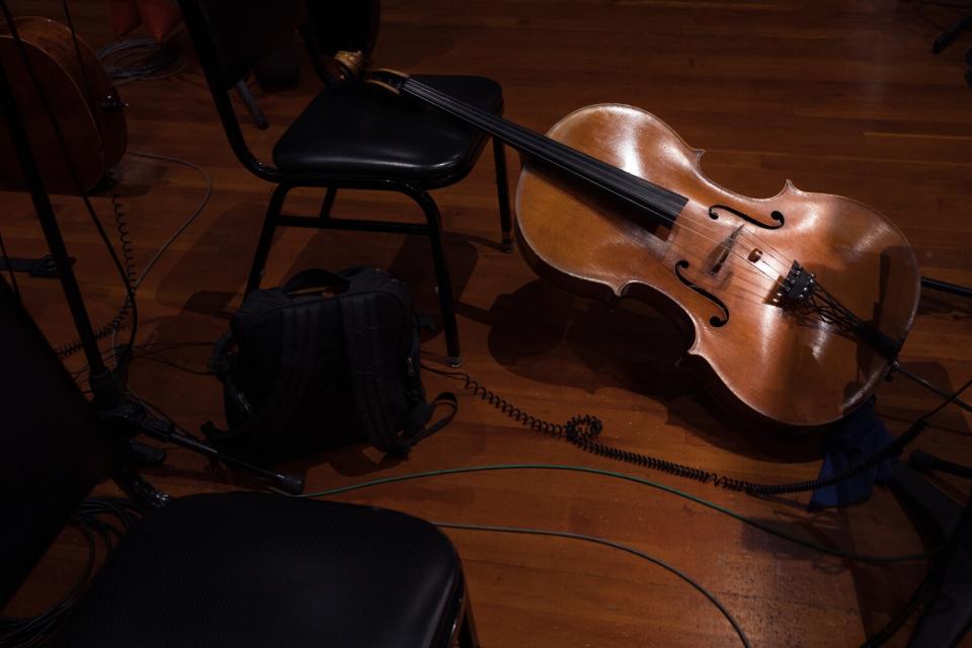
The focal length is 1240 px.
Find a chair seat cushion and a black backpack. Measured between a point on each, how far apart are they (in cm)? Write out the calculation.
Chair seat cushion: pixel (387, 133), depth: about 228.9 cm
Black backpack: pixel (323, 369), depth: about 220.1 cm
Difference across the image: about 44.6 cm
Depth difference = 228.9 - 220.1 = 8.8 cm
Total distance = sqrt(difference across the image^2 + depth difference^2) = sqrt(44.6^2 + 8.8^2) = 45.5 cm
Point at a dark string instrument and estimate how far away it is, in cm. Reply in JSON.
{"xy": [710, 257], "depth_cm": 219.0}
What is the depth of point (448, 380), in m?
2.48
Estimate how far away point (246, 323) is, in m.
2.15
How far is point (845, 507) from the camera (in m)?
2.21
